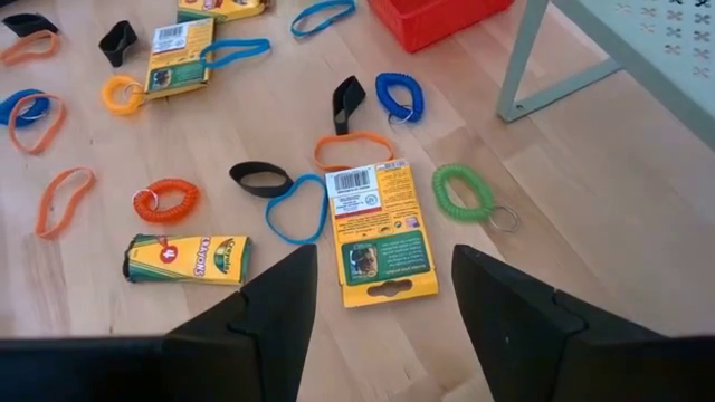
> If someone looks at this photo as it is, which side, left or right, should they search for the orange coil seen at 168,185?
Left
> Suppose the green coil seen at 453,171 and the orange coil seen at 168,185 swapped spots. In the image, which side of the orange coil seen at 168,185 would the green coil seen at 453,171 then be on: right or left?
Left
